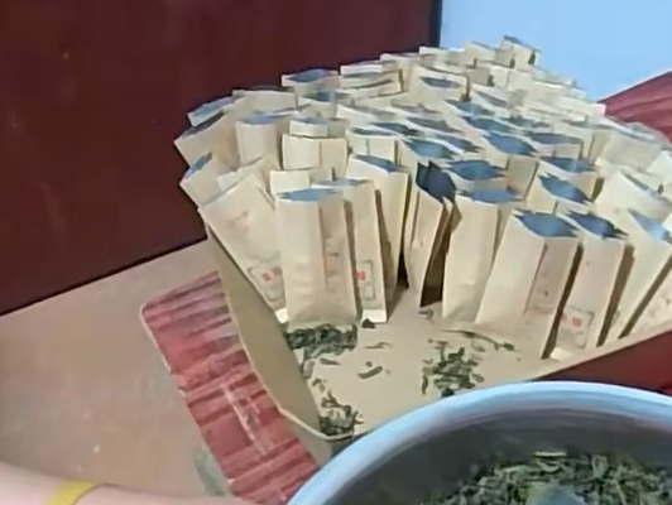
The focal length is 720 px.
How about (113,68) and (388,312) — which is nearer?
(388,312)

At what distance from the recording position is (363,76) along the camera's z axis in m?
0.604

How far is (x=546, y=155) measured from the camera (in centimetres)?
52.1

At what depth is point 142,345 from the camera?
1.260 metres

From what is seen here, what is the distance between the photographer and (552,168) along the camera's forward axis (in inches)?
20.13

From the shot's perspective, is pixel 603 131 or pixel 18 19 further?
pixel 18 19

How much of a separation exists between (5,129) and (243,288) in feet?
2.271

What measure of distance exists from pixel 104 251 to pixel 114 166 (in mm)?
146

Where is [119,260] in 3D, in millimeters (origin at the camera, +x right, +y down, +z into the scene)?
(-368, 14, 1221)

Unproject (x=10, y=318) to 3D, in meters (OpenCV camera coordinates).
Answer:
(-0.558, 0.114, 1.234)

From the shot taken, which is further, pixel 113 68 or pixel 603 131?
pixel 113 68

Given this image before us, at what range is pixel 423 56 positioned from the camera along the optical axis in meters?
0.621

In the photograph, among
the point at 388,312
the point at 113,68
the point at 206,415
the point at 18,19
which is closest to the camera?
the point at 206,415

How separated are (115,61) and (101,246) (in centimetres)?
29.7

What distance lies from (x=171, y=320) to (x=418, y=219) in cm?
21.2

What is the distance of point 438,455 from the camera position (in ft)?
1.452

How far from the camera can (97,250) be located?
3.865ft

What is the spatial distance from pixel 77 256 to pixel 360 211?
789mm

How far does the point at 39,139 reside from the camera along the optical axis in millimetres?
1087

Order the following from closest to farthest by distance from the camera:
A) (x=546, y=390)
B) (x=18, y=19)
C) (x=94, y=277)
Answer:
1. (x=546, y=390)
2. (x=18, y=19)
3. (x=94, y=277)

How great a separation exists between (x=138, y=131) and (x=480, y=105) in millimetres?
703

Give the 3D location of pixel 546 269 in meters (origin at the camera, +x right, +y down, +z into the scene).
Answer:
(0.137, 0.011, 0.470)

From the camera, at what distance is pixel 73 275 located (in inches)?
47.69
